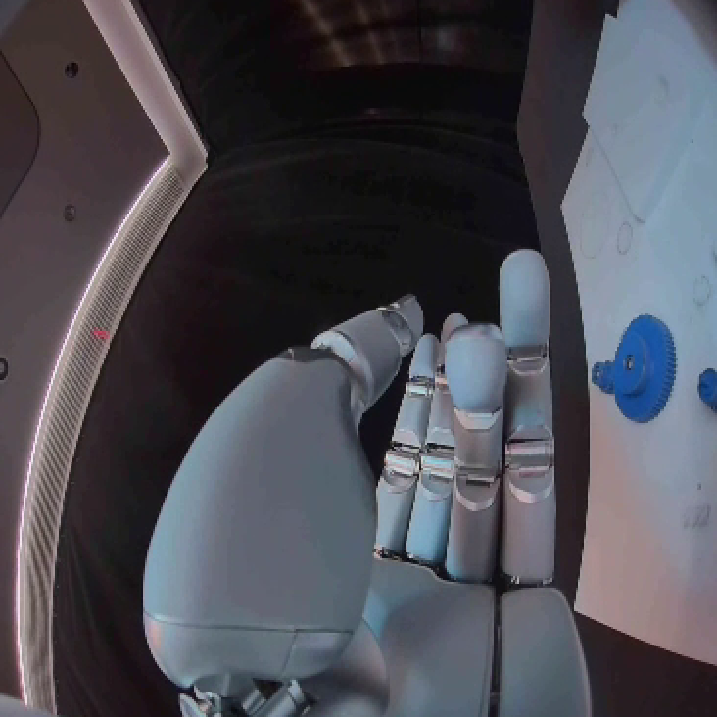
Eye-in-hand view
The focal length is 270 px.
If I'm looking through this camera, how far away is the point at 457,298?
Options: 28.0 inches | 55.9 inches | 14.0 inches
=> 28.0 inches
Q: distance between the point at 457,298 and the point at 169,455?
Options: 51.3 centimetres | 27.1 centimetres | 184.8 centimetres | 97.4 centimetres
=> 97.4 centimetres
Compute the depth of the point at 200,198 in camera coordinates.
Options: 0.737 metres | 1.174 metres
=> 1.174 metres
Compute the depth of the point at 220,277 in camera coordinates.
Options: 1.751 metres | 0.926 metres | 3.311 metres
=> 0.926 metres
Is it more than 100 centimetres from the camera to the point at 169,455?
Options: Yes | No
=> No
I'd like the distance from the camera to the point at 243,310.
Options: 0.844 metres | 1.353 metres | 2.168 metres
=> 0.844 metres
